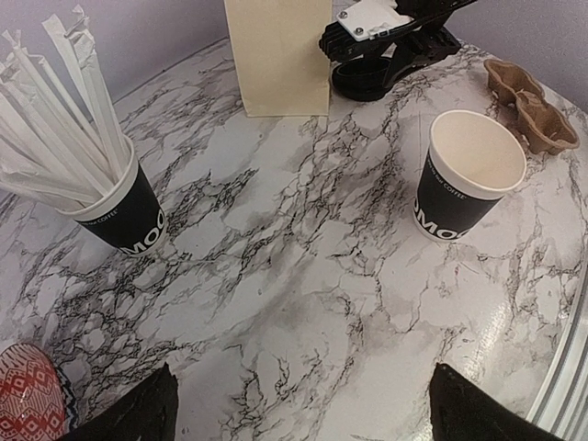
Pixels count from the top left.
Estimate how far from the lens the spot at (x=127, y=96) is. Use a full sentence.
In camera coordinates, the spot at (x=127, y=96) has a depth of 45.4 centimetres.
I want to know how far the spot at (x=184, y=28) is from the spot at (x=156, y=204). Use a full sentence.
Measured point to point, the spot at (x=184, y=28) and the spot at (x=156, y=204) are 42.1 centimetres apart.
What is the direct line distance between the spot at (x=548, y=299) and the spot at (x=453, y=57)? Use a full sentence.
A straight line from the spot at (x=548, y=299) to the spot at (x=453, y=57) would be 46.2 centimetres long.
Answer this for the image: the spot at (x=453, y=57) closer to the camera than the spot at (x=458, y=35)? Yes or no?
Yes
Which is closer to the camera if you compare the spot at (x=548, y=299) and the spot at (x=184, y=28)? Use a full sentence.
Looking at the spot at (x=548, y=299) and the spot at (x=184, y=28), what sits nearer the lens is the spot at (x=548, y=299).
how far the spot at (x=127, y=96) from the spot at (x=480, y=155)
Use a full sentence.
The real-world distance between the spot at (x=127, y=96) and the spot at (x=480, y=155) is approximately 53.8 centimetres.
